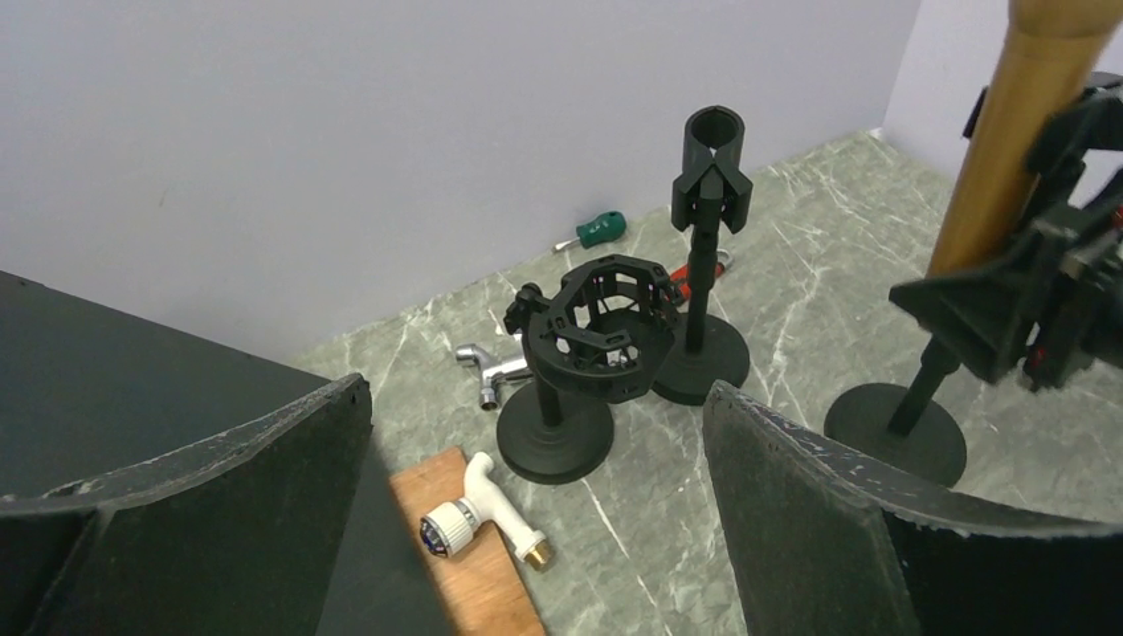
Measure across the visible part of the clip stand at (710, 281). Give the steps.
Actual size ≈ 26.2 cm
Edges: (698, 404), (728, 109)
Size in pixels = sqrt((728 - 698)^2 + (404 - 109)^2) = 297 px
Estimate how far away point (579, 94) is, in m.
0.600
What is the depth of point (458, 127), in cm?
56.7
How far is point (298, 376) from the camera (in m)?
0.519
